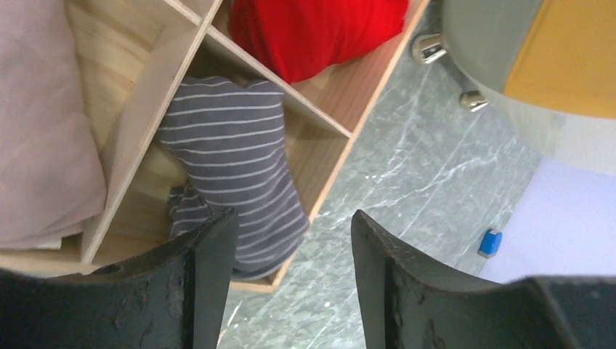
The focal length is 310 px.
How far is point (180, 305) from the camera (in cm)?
8.0
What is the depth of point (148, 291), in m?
0.06
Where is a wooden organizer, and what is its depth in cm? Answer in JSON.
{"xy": [142, 36], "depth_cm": 14.9}
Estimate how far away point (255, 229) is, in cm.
16.1
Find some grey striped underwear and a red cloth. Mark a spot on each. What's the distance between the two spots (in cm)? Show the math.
Grey striped underwear: pixel (221, 130), depth ~ 14.4 cm
Red cloth: pixel (302, 35), depth ~ 15.6 cm
Gap in the image plane ~ 6.1 cm
Depth gap = 15.6 - 14.4 = 1.2 cm
Distance = sqrt(gap in the image plane**2 + depth gap**2) = sqrt(6.1**2 + 1.2**2) = 6.2 cm
